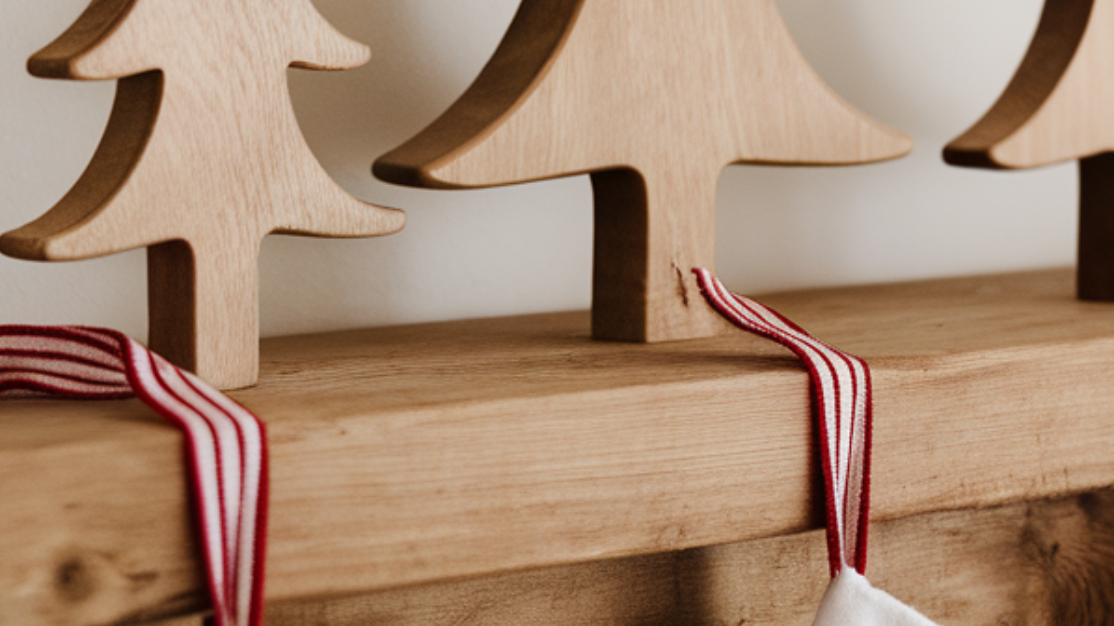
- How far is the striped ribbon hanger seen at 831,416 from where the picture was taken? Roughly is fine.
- About 73 cm.
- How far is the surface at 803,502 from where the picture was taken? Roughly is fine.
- About 74 cm.
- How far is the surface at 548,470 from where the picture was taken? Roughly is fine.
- About 69 cm.
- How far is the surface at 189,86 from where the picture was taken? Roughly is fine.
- About 69 cm.
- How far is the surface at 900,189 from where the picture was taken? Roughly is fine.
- About 101 cm.
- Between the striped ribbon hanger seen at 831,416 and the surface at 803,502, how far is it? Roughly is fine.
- About 3 cm.
